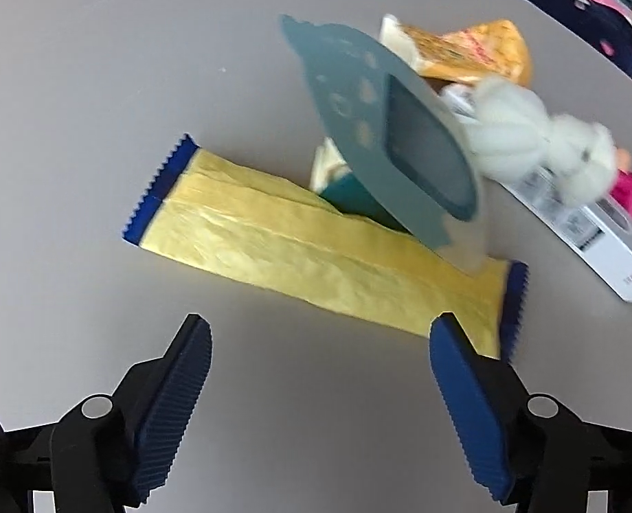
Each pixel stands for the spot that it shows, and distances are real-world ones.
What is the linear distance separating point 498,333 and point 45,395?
16.3 cm

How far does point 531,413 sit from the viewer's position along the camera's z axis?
70 millimetres

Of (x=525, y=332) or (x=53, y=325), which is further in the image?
(x=525, y=332)

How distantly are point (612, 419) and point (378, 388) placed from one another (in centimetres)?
11.2

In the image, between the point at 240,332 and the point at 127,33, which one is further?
the point at 127,33

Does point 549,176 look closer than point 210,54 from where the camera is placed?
Yes

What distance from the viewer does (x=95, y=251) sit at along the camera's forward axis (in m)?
0.146

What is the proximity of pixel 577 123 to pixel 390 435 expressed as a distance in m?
0.149

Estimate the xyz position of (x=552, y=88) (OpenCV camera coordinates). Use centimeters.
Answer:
(17.4, -12.1, 25.9)

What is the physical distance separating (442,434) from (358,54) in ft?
0.436

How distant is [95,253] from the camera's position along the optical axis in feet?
0.479

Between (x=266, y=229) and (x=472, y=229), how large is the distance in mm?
73

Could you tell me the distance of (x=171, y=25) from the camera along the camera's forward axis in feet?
0.728

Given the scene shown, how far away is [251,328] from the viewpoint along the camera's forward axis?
143mm

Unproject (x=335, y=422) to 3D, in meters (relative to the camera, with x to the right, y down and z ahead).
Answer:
(0.006, 0.055, 0.132)

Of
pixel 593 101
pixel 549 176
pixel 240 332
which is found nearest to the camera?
pixel 240 332

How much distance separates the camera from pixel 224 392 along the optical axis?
0.430 ft

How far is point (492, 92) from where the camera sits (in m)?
0.158

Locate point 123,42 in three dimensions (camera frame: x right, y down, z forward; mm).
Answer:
(-115, -124, 208)

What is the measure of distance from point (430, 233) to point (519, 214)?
92 mm

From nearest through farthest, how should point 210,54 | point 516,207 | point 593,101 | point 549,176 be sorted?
point 549,176 → point 516,207 → point 210,54 → point 593,101

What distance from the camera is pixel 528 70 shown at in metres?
0.194

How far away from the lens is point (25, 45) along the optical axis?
0.197 metres
